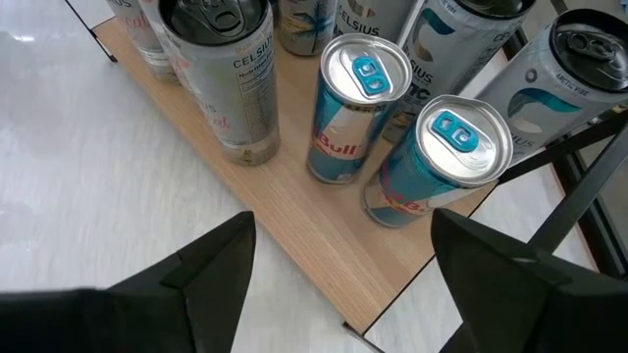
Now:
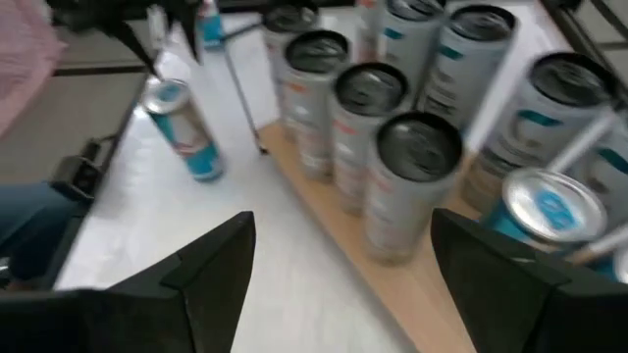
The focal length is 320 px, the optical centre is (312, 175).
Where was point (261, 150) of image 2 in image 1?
[109, 57]
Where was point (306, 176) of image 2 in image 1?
[155, 78]
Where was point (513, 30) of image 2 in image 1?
out of view
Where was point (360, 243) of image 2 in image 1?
[220, 147]
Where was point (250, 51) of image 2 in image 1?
out of view
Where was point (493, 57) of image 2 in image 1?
out of view
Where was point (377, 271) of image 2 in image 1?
[238, 172]
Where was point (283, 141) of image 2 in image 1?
[128, 41]
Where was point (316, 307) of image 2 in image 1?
[184, 219]
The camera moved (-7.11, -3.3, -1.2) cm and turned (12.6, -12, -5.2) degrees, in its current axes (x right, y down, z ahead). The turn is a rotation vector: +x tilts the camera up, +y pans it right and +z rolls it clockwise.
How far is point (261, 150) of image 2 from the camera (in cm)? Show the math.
In image 1: (109, 57)
Lens distortion: small
Without the rotation = (109, 57) rotated by (-12.6, 12, 5.2) degrees = (208, 127)
Shift in x = 208 - 261 = -53 px
Pixels from centre = 208 - 312 = -104 px
Depth = (focal length × move right - pixels from centre × move ahead) / shift = (320 × (-7.11) - (-104) × (-1.2)) / (-53) = (-2275.2 - 124.8) / (-53) = -2400 / (-53) = 45.3 cm
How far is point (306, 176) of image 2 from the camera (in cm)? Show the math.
In image 1: (155, 78)
Lens distortion: small
Without the rotation = (155, 78) rotated by (-12.6, 12, 5.2) degrees = (241, 146)
Shift in x = 241 - 306 = -65 px
Pixels from centre = 241 - 312 = -71 px
Depth = (focal length × move right - pixels from centre × move ahead) / shift = (320 × (-7.11) - (-71) × (-1.2)) / (-65) = (-2275.2 - 85.2) / (-65) = -2360.4 / (-65) = 36.3 cm
